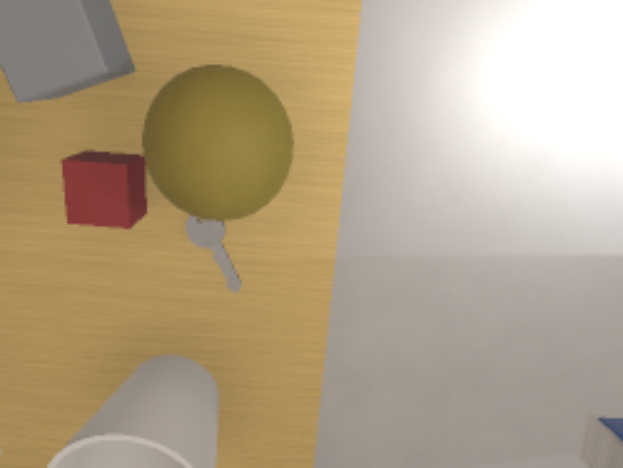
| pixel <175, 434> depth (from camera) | 24 cm. |
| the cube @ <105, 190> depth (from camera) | 26 cm. |
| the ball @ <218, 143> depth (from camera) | 22 cm. |
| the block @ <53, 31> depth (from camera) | 23 cm. |
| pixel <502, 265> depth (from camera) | 31 cm. |
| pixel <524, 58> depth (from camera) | 28 cm. |
